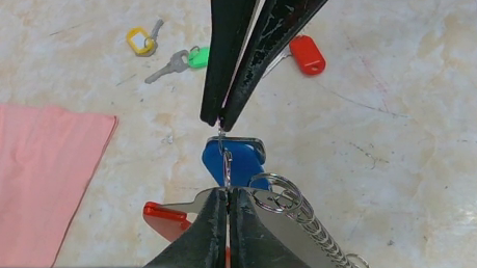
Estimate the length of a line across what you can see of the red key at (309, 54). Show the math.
Physical size ≈ 2.3 cm
Edge pixels: (296, 62), (318, 49)
Size in pixels = sqrt((318 - 296)^2 + (62 - 49)^2) = 26 px
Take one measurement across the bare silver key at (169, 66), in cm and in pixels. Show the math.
Physical size ≈ 4.8 cm
Edge pixels: (145, 78), (187, 58)
Size in pixels = sqrt((187 - 145)^2 + (78 - 58)^2) = 47 px
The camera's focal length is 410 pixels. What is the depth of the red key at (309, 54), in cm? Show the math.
Distance = focal length * physical size / size in pixels = 410 * 2.3 / 26 = 36.3 cm
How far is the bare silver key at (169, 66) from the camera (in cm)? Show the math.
Distance = focal length * physical size / size in pixels = 410 * 4.8 / 47 = 41.9 cm
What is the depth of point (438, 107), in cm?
29.9
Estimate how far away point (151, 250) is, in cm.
31.8
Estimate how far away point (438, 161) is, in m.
0.279
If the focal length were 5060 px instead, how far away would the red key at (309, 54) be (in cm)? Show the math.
Distance = focal length * physical size / size in pixels = 5060 * 2.3 / 26 = 447.6 cm
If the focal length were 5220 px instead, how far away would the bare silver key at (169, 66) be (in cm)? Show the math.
Distance = focal length * physical size / size in pixels = 5220 * 4.8 / 47 = 533.1 cm
